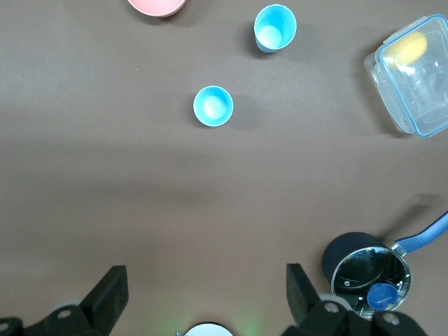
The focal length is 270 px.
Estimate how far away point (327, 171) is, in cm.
62.5
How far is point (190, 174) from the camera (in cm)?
63.6
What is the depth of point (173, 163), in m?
0.632
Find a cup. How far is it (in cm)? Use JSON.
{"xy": [276, 24], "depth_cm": 55.3}
